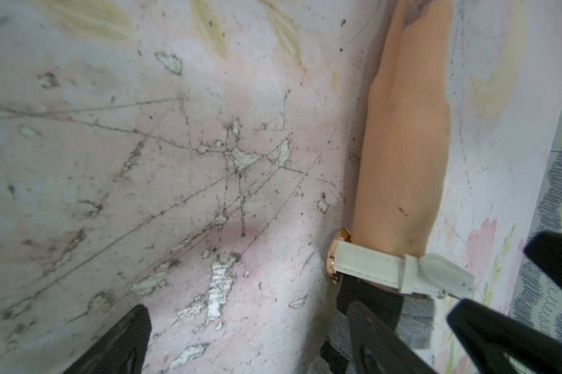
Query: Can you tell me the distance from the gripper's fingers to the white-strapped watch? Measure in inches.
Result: 3.5 inches.
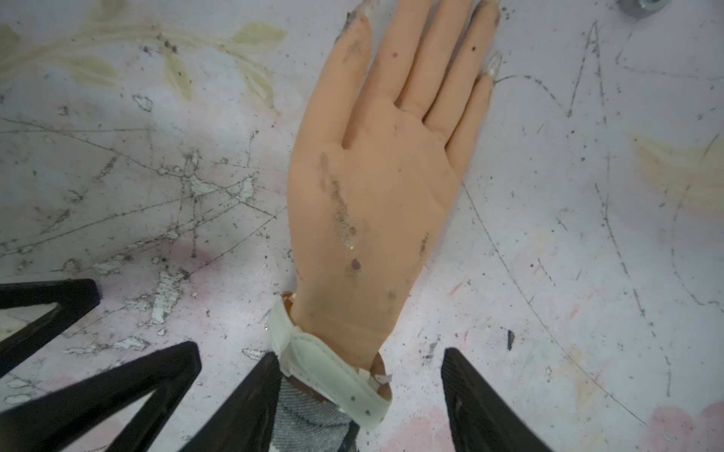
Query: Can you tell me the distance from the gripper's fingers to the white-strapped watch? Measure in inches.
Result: 0.8 inches.
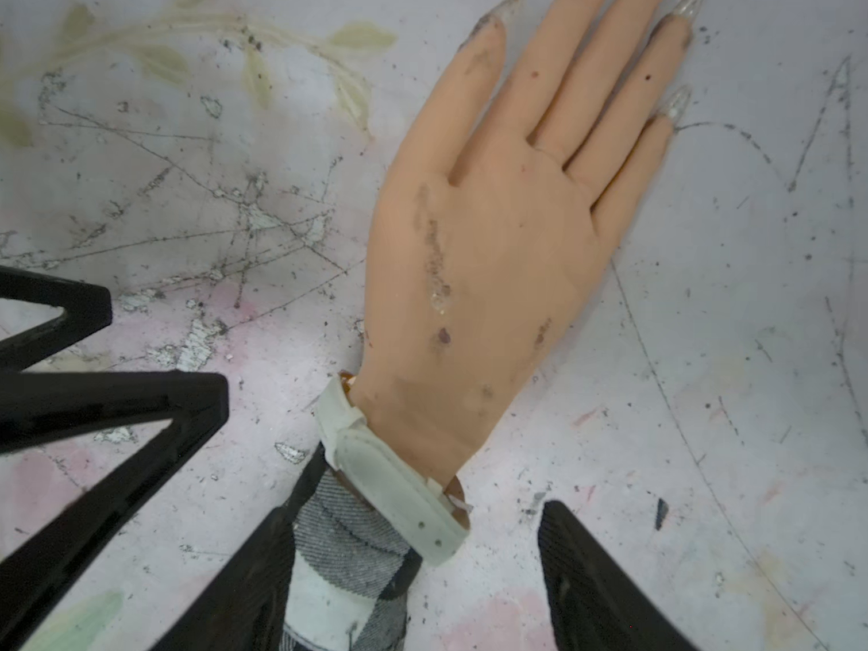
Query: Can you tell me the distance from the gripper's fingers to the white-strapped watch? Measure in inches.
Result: 0.8 inches.
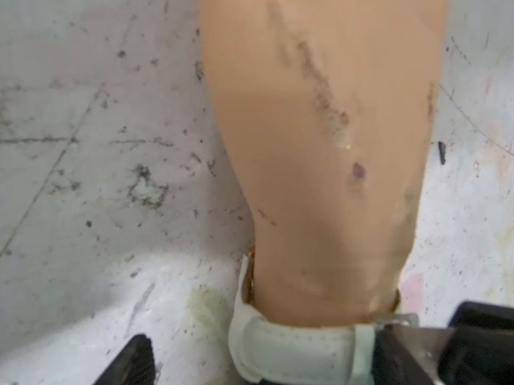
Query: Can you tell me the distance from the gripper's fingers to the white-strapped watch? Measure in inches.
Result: 0.6 inches.
